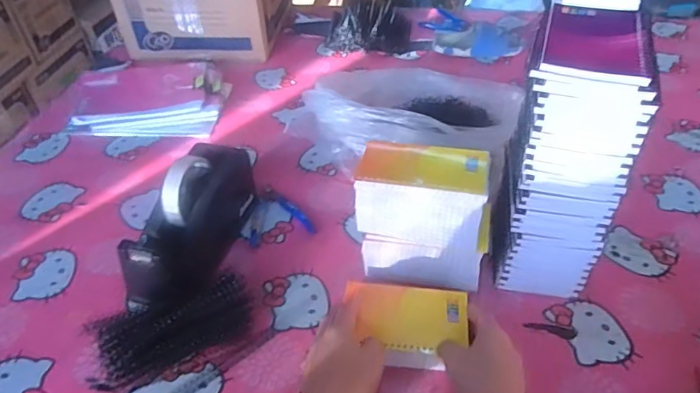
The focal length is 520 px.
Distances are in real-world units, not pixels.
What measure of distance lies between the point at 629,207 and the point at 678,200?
2.90 inches

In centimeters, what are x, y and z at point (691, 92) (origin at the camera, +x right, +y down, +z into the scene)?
(61.2, -18.7, 93.7)

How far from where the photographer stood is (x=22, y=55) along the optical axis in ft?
6.958

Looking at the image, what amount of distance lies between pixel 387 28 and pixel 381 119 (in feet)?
1.573

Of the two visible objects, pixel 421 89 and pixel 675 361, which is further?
pixel 421 89

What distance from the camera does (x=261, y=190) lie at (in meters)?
0.745

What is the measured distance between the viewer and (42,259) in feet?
2.199

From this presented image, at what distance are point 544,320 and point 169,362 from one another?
0.403 m

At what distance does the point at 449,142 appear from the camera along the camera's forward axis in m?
0.671

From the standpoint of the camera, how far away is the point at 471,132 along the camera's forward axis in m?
0.677

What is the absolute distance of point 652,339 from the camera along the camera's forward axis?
1.799 ft

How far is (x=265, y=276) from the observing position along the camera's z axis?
0.630 metres

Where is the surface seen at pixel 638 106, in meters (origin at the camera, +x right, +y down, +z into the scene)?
(0.229, -0.072, 0.414)

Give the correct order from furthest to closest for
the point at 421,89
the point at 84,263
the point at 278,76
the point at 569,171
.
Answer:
the point at 278,76
the point at 421,89
the point at 84,263
the point at 569,171

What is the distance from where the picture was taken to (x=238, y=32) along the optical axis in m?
1.039

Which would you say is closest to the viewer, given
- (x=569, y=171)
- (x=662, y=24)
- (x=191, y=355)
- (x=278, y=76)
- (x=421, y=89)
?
(x=569, y=171)

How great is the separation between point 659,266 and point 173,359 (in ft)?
1.860

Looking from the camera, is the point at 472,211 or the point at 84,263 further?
the point at 84,263

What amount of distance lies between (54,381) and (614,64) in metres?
0.605

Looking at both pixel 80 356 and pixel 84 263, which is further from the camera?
pixel 84 263

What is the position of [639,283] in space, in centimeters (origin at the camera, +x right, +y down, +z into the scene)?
(33.7, 10.2, 60.8)

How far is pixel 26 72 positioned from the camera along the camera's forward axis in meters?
2.154

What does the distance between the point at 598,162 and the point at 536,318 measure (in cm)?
19.9
